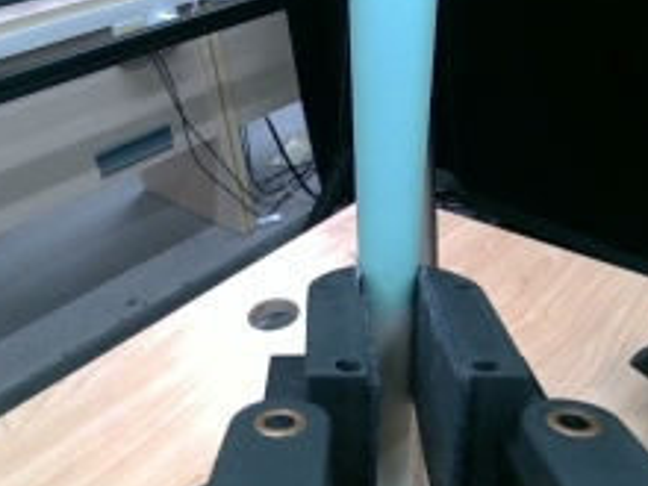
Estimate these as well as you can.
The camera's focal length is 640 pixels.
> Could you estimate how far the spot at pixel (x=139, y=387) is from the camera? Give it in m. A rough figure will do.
Around 0.54m.
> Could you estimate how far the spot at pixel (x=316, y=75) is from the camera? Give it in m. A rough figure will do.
Around 1.65m.
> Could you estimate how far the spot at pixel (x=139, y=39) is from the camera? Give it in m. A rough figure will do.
Around 1.31m.
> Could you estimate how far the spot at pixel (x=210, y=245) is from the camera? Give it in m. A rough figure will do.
Around 1.94m.
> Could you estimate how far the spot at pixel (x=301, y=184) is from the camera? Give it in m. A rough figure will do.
Around 2.17m.
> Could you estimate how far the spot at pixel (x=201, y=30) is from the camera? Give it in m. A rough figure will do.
Around 1.43m.
